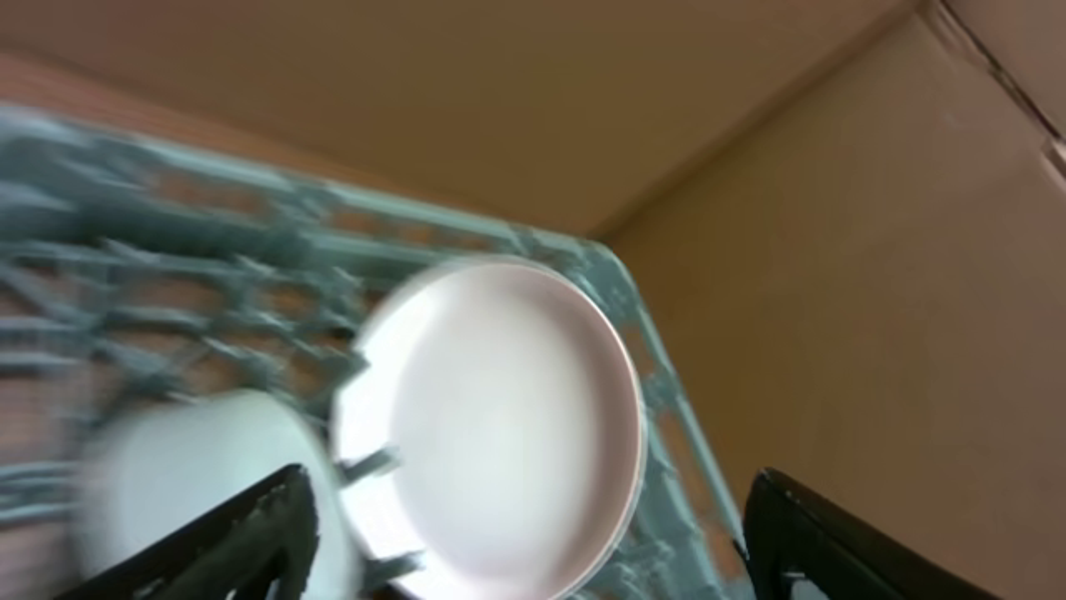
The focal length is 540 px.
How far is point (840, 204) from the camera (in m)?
0.575
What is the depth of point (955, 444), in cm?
48.9
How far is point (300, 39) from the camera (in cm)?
37.9
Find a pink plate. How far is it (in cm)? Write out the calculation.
Pixel: (497, 385)
Edge pixels: (333, 429), (643, 429)
Apparent span = 643 − 333 = 310 px
Actual span ≈ 17.0 cm
Distance from the camera = focal length × actual span / apparent span = 540 × 17.0 / 310 = 29.6 cm
